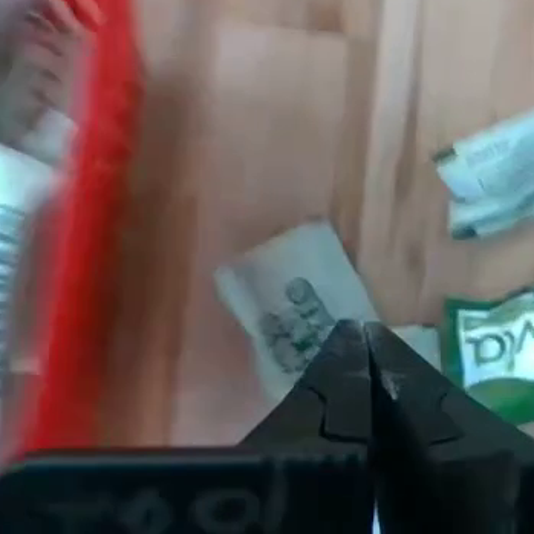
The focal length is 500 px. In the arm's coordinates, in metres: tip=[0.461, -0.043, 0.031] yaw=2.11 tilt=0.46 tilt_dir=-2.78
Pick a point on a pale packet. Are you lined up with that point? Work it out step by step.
Pale packet: at (286, 303)
Spot straight below the gripper: (352, 344)
Offset right in the picture ≈ -0.018 m
Offset up in the picture ≈ 0.012 m
Picture right, in the arm's axes = (cos(yaw), sin(yaw)) = (cos(2.11), sin(2.11)) = (-0.513, 0.858)
Picture up, in the arm's axes = (-sin(yaw), cos(yaw)) = (-0.858, -0.513)
Move = offset right * picture right + offset up * picture up = -0.018 * (-0.513, 0.858) + 0.012 * (-0.858, -0.513) = (-0.001, -0.022) m
Target = tip + move = (0.461, -0.043) + (-0.001, -0.022) = (0.460, -0.065) m
Length of the move = sqrt((-0.001)^2 + (-0.022)^2) = 0.022 m
Lined up (within 0.02 m)? 0.022 >= 0.02, so no
